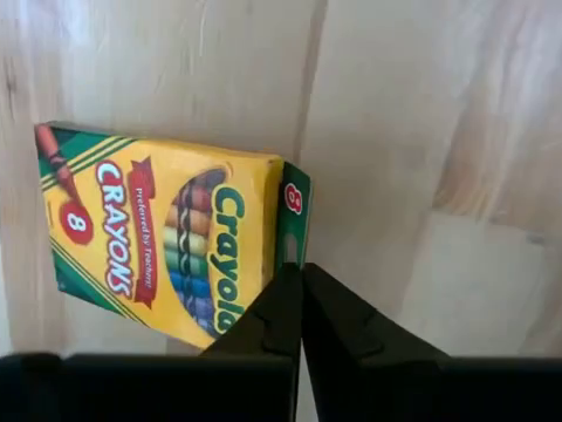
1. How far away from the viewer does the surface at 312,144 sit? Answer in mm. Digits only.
125
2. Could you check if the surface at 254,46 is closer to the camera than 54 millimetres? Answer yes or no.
no
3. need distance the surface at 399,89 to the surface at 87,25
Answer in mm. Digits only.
111
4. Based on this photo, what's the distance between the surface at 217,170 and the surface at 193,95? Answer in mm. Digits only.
32
